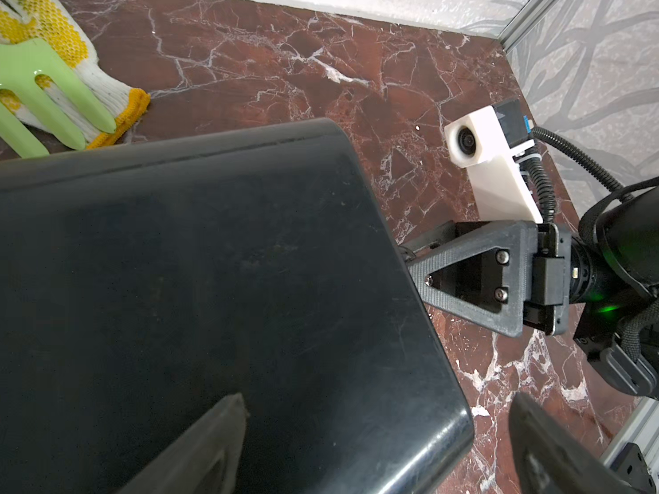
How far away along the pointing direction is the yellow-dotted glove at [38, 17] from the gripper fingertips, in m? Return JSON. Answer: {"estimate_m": 0.254}
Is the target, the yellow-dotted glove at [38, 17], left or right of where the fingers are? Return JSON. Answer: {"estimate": "left"}
